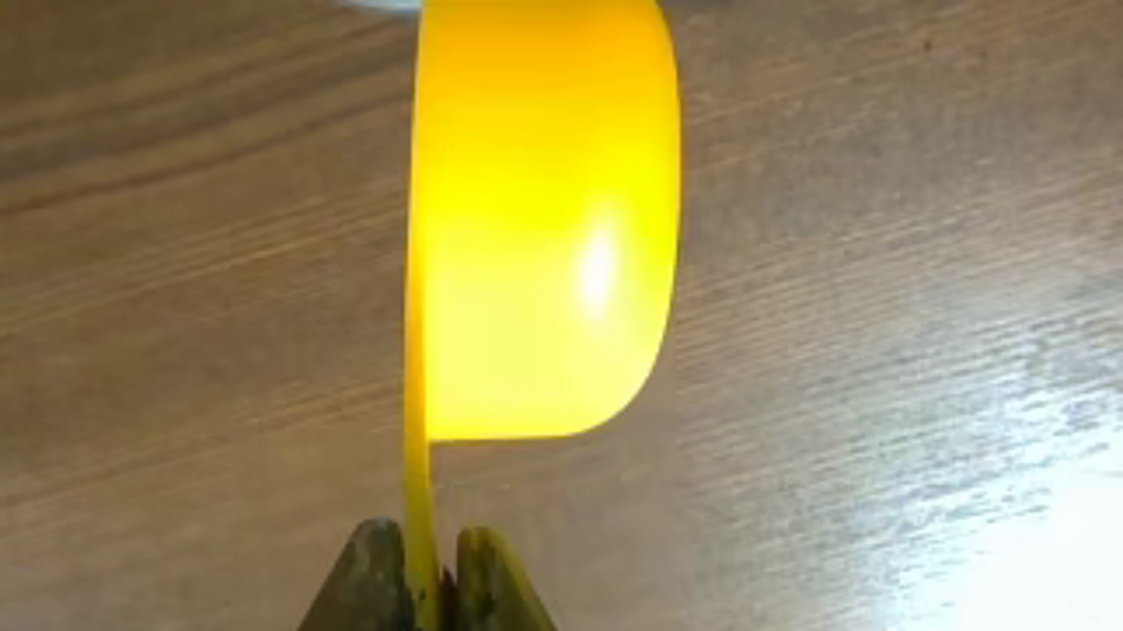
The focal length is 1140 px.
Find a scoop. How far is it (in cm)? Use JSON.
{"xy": [542, 189], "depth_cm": 10.0}
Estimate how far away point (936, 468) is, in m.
0.299
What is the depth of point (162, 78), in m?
0.296
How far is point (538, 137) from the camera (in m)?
0.101
